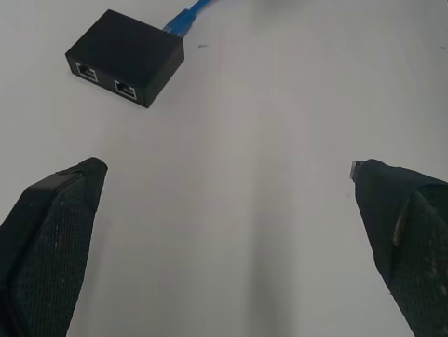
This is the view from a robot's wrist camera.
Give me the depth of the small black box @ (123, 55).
The camera is 210 mm from the small black box @ (123, 55).
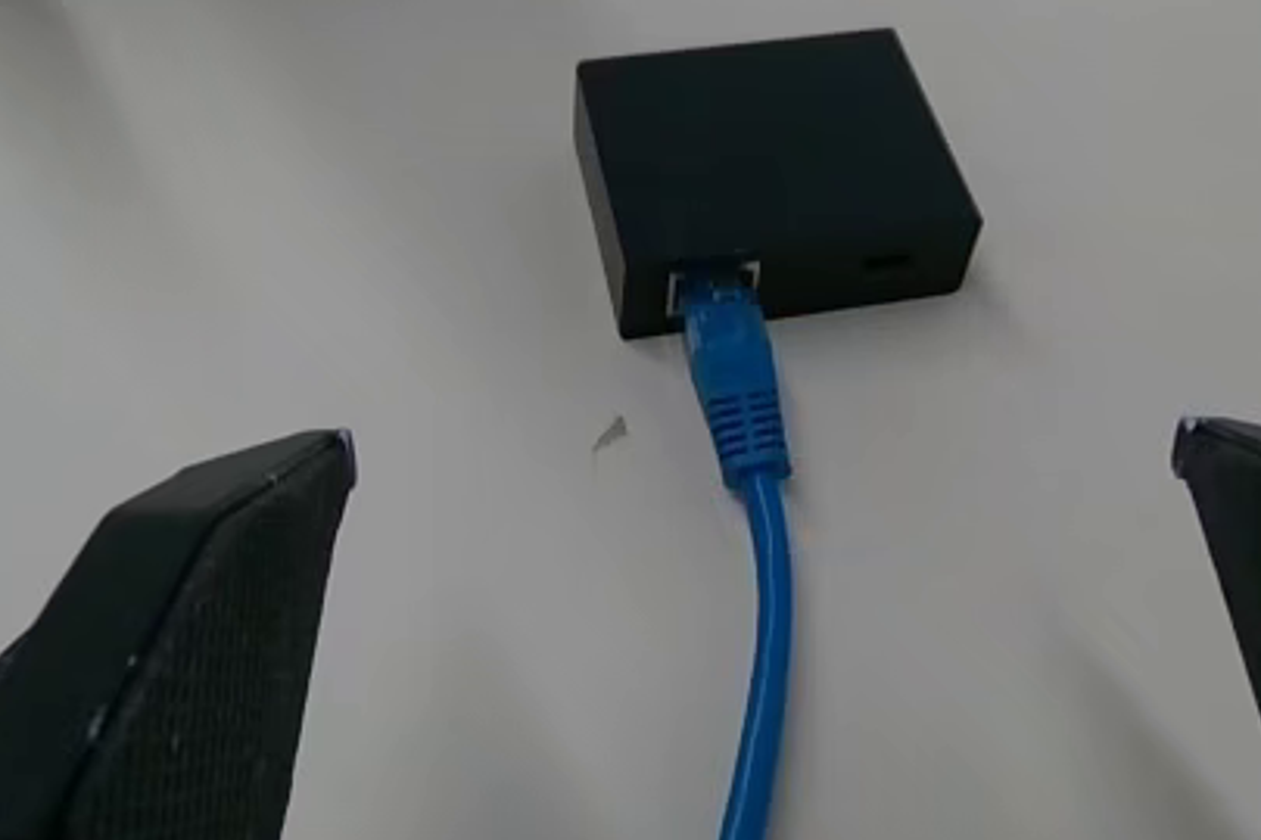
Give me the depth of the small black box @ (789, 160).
The camera is 191 mm from the small black box @ (789, 160).
